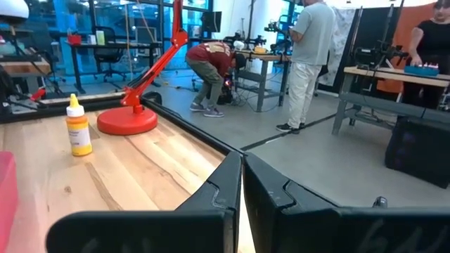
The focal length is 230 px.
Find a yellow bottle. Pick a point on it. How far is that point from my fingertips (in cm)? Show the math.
Where the fingertips would meet: pixel (246, 166), depth ≈ 10.9 cm
Yellow bottle: pixel (77, 121), depth ≈ 42.4 cm
Ahead = object depth − fingertip depth = 42.4 − 10.9 = 31.5 cm
Right of the fingertips ≈ -28.4 cm
Down from the fingertips ≈ -2.8 cm
Straight-line distance = √(ahead² + right² + down²) = √(31.5² + (-28.4)² + (-2.8)²) = 42.5 cm
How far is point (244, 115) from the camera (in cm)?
291.1
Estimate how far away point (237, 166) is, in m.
0.087
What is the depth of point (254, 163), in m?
0.090
